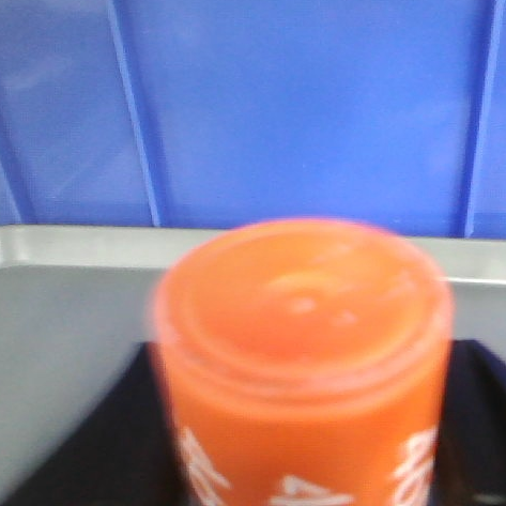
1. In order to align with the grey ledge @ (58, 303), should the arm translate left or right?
Left
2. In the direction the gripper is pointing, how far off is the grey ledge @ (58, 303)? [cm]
9.4 cm
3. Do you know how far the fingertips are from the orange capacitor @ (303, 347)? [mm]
48 mm
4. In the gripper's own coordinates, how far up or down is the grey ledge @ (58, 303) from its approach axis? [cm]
3.6 cm down
